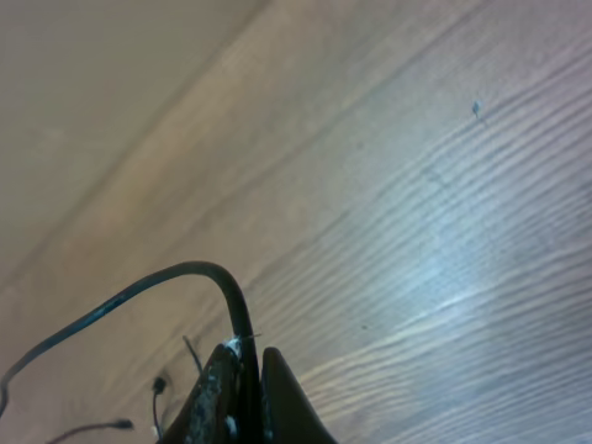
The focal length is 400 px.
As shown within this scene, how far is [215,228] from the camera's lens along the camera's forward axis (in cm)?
48.1

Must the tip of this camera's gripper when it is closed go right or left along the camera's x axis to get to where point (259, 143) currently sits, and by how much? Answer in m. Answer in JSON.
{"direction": "left", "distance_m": 0.033}

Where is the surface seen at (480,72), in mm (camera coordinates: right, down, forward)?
(158, -129, 359)

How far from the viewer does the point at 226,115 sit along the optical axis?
0.479m

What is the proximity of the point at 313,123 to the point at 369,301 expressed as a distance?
0.191 m

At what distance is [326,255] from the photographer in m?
0.417

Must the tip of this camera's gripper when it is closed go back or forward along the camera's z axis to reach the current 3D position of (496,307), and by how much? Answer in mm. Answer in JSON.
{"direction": "forward", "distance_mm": 255}

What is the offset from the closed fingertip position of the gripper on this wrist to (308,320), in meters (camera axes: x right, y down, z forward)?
(0.022, 0.068, 0.329)

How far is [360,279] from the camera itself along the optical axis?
401mm

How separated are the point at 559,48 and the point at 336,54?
190 mm

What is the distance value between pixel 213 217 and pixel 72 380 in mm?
378

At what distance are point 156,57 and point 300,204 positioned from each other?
23.7cm

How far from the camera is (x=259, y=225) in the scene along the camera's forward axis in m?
0.453

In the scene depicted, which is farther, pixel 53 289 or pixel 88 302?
pixel 53 289

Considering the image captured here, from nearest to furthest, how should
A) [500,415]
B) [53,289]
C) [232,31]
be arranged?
[500,415] → [232,31] → [53,289]

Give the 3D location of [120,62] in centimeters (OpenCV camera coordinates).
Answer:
(-19.5, -17.7, 42.4)

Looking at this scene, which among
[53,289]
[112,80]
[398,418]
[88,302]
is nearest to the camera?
[398,418]

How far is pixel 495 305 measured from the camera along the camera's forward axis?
350 mm

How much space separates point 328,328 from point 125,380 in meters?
0.326

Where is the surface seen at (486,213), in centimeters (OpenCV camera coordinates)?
(16.0, -0.7, 35.5)

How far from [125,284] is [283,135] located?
12.29 inches

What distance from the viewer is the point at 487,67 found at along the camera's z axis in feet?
1.171

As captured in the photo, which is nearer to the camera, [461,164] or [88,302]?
[461,164]

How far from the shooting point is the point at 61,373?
61.2 centimetres

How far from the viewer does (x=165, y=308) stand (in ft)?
1.686

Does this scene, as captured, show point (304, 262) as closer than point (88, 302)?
Yes

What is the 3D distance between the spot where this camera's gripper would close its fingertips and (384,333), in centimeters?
31.7
